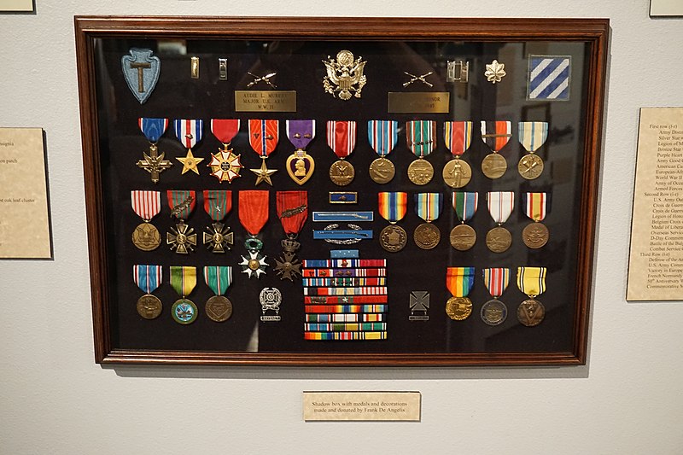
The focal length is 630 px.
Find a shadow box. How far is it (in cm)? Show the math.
Location: (340, 187)
Edges: (88, 187), (596, 187)
Span in pixels = 596 - 88 = 508 px
Physical span ~ 63.5 cm
Depth = focal length * physical span / span in pixels = 630 * 63.5 / 508 = 78.8 cm
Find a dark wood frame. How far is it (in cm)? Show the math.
Location: (335, 33)
Edges: (87, 170), (595, 157)
Span in pixels = sqrt((595 - 87)**2 + (170 - 157)**2) = 508 px
Physical span ~ 60.9 cm
Depth = focal length * physical span / span in pixels = 630 * 60.9 / 508 = 75.5 cm
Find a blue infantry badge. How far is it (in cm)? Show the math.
Location: (141, 72)
Edges: (138, 49), (143, 102)
Span in pixels = sqrt((143 - 138)**2 + (102 - 49)**2) = 53 px
Physical span ~ 6.5 cm
Depth = focal length * physical span / span in pixels = 630 * 6.5 / 53 = 77.3 cm
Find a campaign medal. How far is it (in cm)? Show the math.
Location: (292, 230)
Edges: (288, 279), (293, 191)
Span in pixels = sqrt((293 - 288)**2 + (279 - 191)**2) = 88 px
Physical span ~ 11.0 cm
Depth = focal length * physical span / span in pixels = 630 * 11.0 / 88 = 78.8 cm
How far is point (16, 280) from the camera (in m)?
0.803
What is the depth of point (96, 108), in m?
0.761
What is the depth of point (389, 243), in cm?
79.1
